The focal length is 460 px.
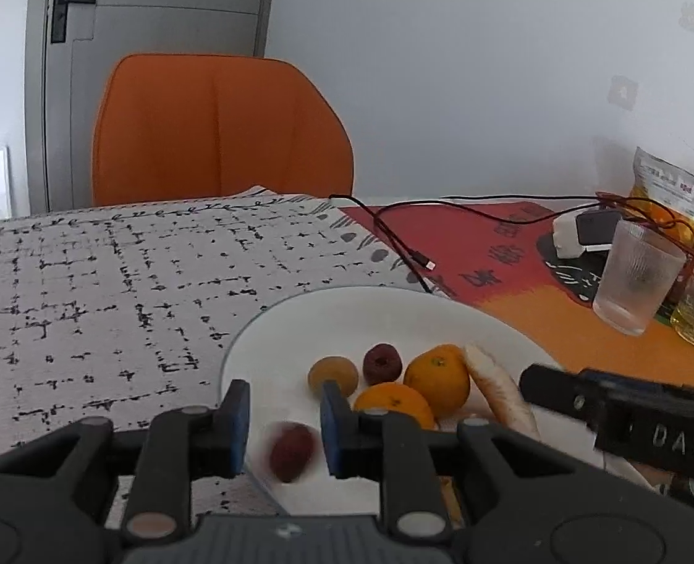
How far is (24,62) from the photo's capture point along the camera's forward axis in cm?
110.2

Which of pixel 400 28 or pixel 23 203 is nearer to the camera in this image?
pixel 400 28

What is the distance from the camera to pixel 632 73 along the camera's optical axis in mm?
618

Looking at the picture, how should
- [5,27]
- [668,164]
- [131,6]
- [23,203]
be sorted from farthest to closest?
[23,203] > [131,6] > [5,27] > [668,164]

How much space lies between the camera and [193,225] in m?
0.427

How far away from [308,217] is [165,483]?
42.6cm

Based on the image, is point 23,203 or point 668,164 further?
point 23,203

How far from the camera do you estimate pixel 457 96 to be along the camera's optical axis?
0.951 m

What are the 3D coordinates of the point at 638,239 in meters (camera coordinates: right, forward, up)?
(0.292, 0.392, 0.042)

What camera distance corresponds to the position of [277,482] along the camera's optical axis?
6.75 inches

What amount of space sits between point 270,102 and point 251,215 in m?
0.399

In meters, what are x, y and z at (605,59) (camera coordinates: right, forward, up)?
(0.469, 0.653, 0.385)

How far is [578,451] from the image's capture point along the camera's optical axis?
0.215m

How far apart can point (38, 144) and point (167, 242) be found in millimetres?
1320

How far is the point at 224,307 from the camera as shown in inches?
12.55

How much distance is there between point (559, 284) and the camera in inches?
19.66

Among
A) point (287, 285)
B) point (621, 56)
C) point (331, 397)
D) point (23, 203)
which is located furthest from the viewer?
point (23, 203)

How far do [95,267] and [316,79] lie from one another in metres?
1.223

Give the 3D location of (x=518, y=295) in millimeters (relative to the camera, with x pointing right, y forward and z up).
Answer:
(176, 451, -14)

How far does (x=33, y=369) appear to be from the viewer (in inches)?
8.59

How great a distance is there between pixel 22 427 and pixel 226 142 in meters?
0.653

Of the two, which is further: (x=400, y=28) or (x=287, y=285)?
(x=400, y=28)

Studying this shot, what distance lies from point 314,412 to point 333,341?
5.3 centimetres
